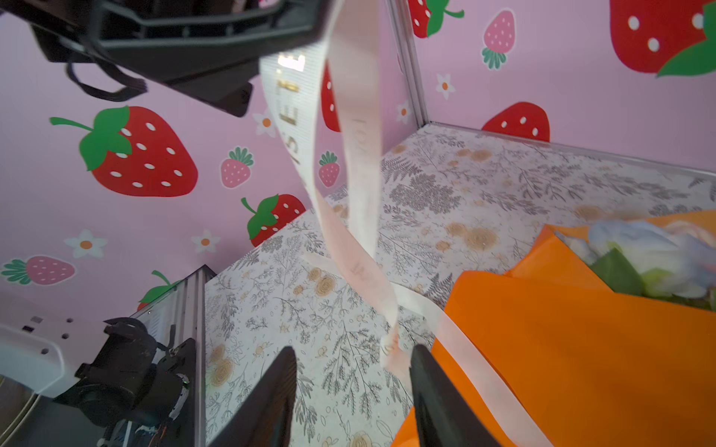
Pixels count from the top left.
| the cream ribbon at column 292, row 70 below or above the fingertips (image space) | Above |
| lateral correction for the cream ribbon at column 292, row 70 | Left |
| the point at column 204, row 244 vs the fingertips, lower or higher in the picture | Higher |
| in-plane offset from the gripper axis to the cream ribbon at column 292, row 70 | 0.020 m left, then 0.091 m up |
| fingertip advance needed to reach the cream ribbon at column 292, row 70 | 0.039 m |
